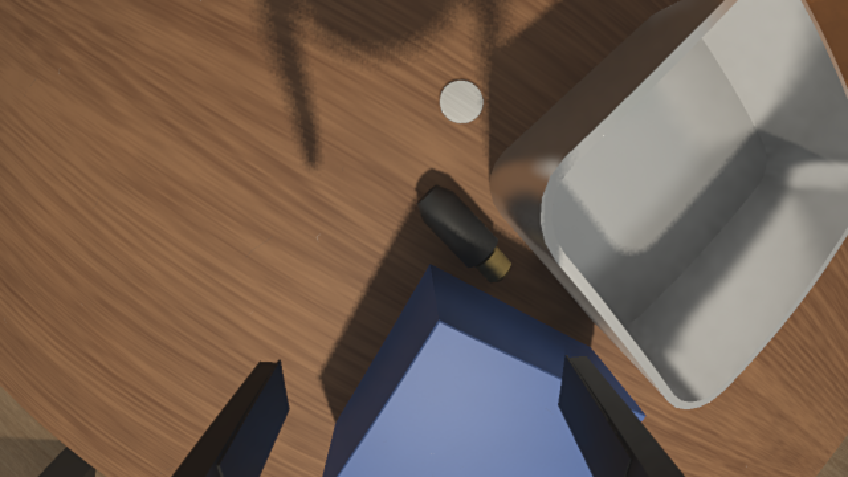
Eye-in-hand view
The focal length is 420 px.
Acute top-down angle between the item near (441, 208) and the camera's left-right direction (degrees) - 47 deg
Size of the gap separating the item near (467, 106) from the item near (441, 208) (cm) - 2.9 centimetres
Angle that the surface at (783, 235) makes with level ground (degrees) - 90 deg
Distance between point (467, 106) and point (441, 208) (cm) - 4.7 centimetres
